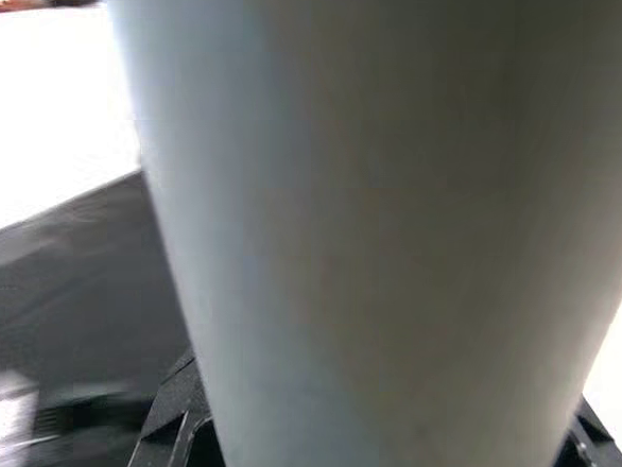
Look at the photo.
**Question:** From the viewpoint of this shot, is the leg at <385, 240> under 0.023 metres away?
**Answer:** No.

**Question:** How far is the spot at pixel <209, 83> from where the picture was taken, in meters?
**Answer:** 0.043

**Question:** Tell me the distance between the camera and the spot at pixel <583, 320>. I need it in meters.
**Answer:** 0.051

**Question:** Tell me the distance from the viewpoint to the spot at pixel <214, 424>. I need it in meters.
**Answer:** 0.066

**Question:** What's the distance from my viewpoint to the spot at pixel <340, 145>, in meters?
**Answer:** 0.042

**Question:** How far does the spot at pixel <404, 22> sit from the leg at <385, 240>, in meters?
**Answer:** 0.021

